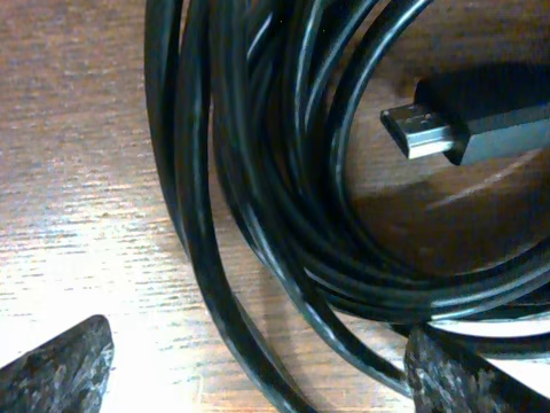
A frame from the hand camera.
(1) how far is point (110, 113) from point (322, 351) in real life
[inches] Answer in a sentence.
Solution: The 3D distance between point (322, 351) and point (110, 113) comes to 3.9 in.
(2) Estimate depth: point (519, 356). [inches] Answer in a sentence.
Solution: In camera coordinates, point (519, 356) has a depth of 4.2 in.
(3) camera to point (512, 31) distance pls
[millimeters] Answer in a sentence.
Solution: The distance from the camera to point (512, 31) is 87 mm.
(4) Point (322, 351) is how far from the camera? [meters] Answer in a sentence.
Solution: In camera coordinates, point (322, 351) has a depth of 0.124 m.
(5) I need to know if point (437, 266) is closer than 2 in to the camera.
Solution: No.
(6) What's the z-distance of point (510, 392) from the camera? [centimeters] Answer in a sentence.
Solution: In camera coordinates, point (510, 392) has a depth of 6.3 cm.
